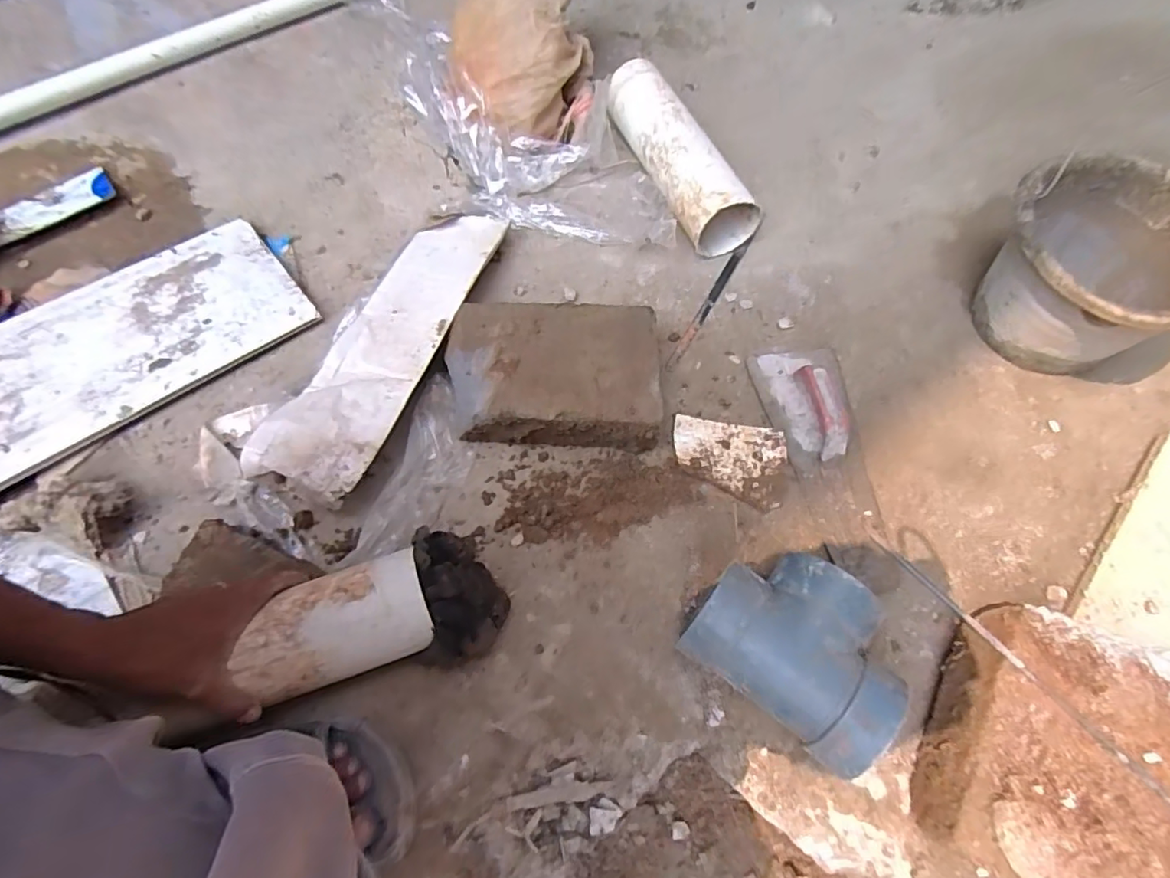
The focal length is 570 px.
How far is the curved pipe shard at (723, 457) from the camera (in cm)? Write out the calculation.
Endpoints: (675, 454), (788, 471)
Actual span ≈ 12.4 cm
Span in the image = √((788 − 675)² + (471 − 454)²) = 114 px
Distance from the camera = focal length × actual span ÷ span in the image = 570 × 12.4 ÷ 114 = 62.0 cm
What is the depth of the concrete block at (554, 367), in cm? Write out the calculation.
Endpoints: (446, 370), (660, 379)
Actual span ≈ 23.4 cm
Span in the image = √((660 − 446)² + (379 − 370)²) = 214 px
Distance from the camera = focal length × actual span ÷ span in the image = 570 × 23.4 ÷ 214 = 62.3 cm
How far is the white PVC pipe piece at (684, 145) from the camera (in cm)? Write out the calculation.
Endpoints: (622, 64), (738, 247)
Actual span ≈ 29.9 cm
Span in the image = √((738 − 622)² + (247 − 64)²) = 217 px
Distance from the camera = focal length × actual span ÷ span in the image = 570 × 29.9 ÷ 217 = 78.5 cm
